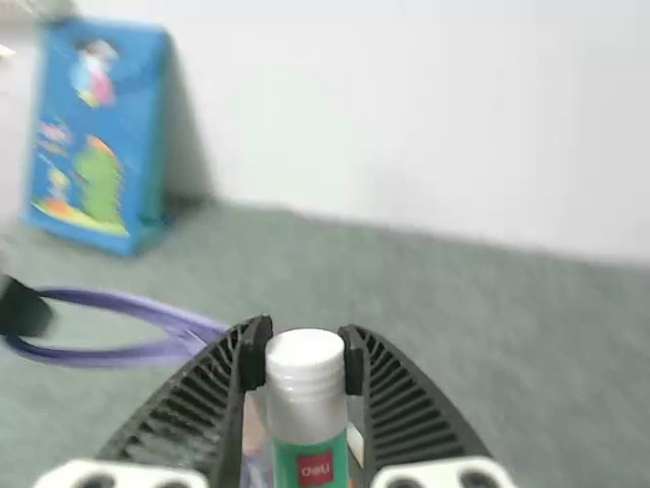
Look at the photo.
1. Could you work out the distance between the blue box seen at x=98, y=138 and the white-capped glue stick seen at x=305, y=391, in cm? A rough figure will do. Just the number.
55
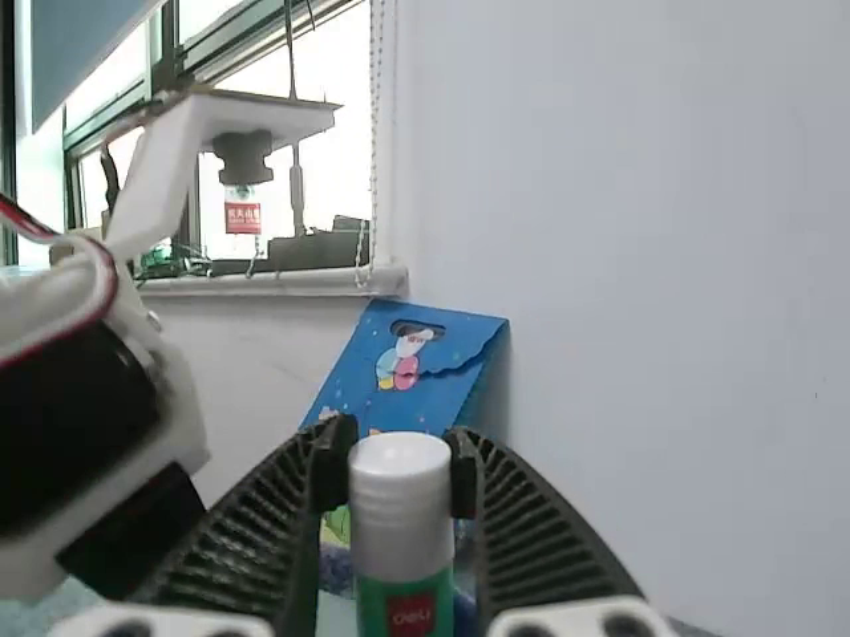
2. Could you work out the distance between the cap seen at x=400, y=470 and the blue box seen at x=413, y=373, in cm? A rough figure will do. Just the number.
45
